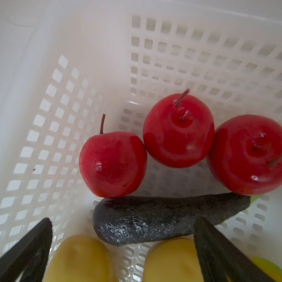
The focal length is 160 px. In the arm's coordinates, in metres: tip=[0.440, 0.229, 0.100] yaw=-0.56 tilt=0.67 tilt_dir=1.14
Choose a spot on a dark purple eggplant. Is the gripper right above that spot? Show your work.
Dark purple eggplant: pixel (160, 214)
Spot straight below the gripper: (126, 208)
Error right in the picture ≈ 0.030 m
Error up in the picture ≈ -0.004 m
Picture right, in the arm's axes = (cos(yaw), sin(yaw)) = (cos(-0.56), sin(-0.56)) = (0.847, -0.531)
Picture up, in the arm's axes = (-sin(yaw), cos(yaw)) = (0.531, 0.847)
Move = error right * picture right + error up * picture up = 0.030 * (0.847, -0.531) + (-0.004) * (0.531, 0.847) = (0.023, -0.019) m
Goal = tip + move = (0.440, 0.229) + (0.023, -0.019) = (0.463, 0.210) m
Length of the move = sqrt(0.023^2 + (-0.019)^2) = 0.030 m
Lined up (within 0.02 m)? 0.030 >= 0.02, so no
